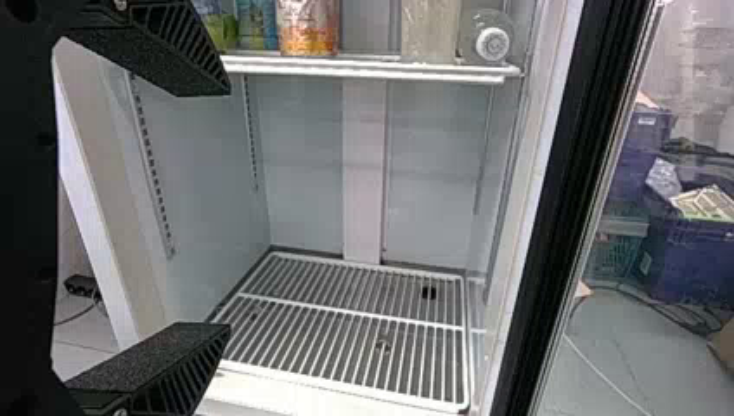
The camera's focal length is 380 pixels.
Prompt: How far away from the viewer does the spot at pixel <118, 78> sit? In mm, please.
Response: 447 millimetres

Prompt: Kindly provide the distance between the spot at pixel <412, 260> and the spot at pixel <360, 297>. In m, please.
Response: 0.164 metres

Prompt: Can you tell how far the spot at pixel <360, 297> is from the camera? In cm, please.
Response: 76.9 centimetres

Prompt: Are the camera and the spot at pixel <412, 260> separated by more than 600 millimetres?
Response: yes

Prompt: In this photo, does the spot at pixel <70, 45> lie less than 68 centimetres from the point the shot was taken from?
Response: yes

